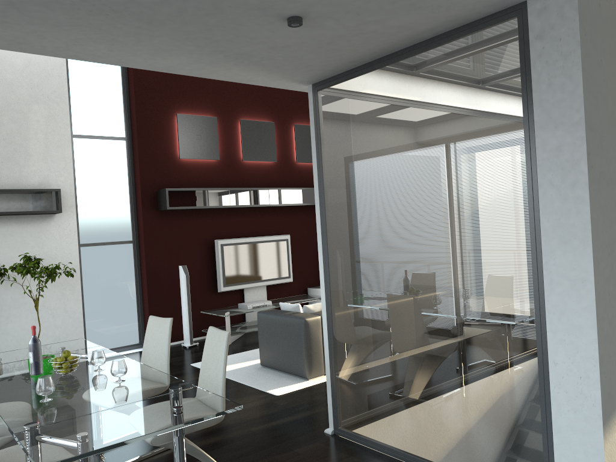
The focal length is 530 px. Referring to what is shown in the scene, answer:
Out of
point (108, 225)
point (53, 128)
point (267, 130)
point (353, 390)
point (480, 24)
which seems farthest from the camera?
point (267, 130)

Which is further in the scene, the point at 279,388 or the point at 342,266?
the point at 279,388

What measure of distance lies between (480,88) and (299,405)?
3190mm

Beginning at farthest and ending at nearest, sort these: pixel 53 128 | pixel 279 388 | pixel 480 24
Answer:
pixel 53 128
pixel 279 388
pixel 480 24

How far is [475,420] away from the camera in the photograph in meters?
3.12

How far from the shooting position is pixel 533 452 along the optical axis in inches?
112

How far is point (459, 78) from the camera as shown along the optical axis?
121 inches

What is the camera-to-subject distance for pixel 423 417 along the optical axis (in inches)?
135

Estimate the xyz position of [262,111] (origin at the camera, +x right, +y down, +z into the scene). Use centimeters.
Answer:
(-77, -202, 902)

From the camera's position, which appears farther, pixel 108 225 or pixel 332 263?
pixel 108 225

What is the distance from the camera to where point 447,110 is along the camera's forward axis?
3159 millimetres

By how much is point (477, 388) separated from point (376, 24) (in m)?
2.15

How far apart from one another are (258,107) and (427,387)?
6569 mm

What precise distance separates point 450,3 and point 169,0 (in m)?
1.39

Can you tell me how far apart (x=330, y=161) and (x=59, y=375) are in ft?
7.80

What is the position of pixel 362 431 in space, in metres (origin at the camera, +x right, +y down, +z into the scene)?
(0.40, 1.45, 3.88)

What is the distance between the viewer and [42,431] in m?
2.49

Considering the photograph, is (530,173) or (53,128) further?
(53,128)

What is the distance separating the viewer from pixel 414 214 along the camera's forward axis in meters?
3.39

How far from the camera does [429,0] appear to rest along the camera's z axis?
2661 millimetres

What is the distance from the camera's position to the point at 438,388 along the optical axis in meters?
3.32

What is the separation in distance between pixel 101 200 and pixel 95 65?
1.90m

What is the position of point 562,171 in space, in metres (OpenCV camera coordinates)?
(1.26, -0.29, 2.64)
